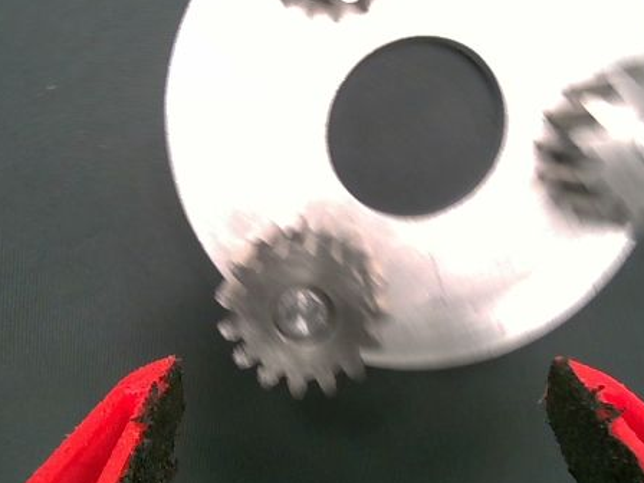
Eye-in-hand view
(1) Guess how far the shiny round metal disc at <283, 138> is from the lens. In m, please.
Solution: 0.148 meters
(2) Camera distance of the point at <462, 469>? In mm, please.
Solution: 171 millimeters
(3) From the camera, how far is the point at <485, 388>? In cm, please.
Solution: 16.6 centimeters
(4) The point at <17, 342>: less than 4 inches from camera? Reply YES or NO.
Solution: NO
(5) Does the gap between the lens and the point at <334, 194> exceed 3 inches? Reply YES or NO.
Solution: YES
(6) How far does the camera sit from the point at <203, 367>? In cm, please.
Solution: 16.5 centimeters
